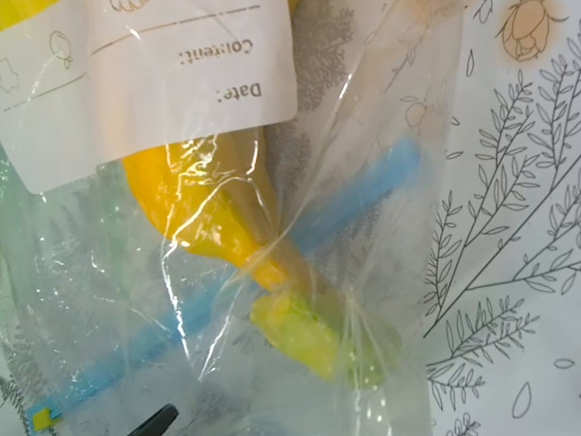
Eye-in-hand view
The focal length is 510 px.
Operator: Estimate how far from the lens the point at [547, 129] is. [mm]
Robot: roughly 151 mm
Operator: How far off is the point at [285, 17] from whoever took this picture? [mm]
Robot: roughly 156 mm
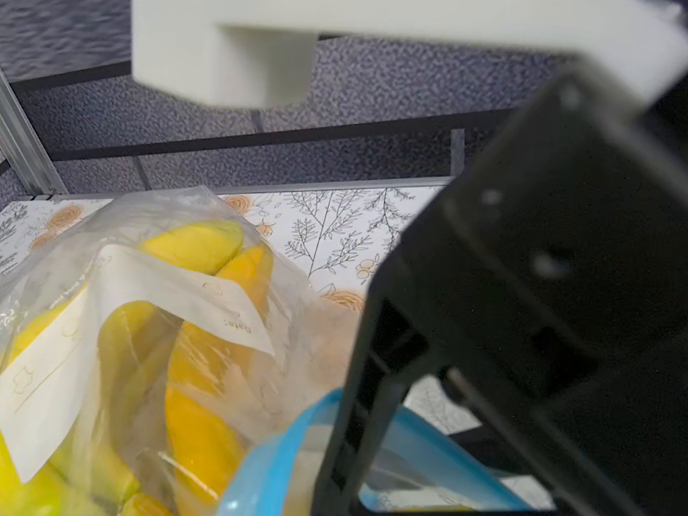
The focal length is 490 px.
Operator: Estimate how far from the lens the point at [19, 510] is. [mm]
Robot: roughly 176 mm
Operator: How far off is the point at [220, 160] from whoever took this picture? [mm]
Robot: roughly 546 mm
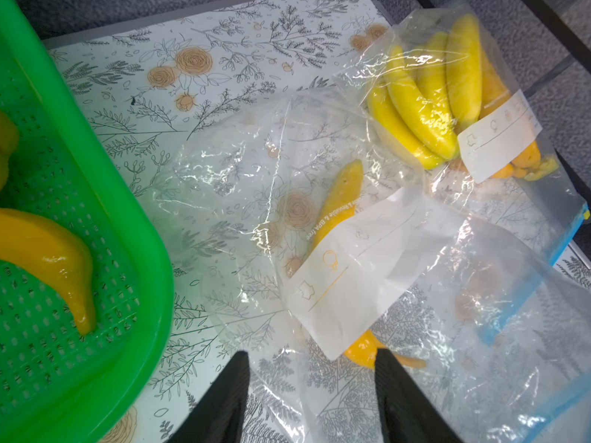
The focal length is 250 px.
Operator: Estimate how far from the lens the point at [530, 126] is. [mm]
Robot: roughly 265 mm
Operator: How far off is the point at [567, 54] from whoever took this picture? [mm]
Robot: roughly 284 mm
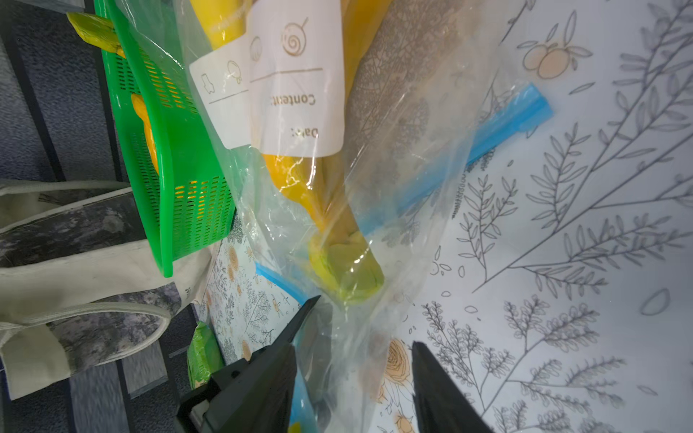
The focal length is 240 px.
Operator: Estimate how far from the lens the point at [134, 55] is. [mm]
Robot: roughly 227 mm
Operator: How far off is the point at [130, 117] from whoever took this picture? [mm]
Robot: roughly 470 mm
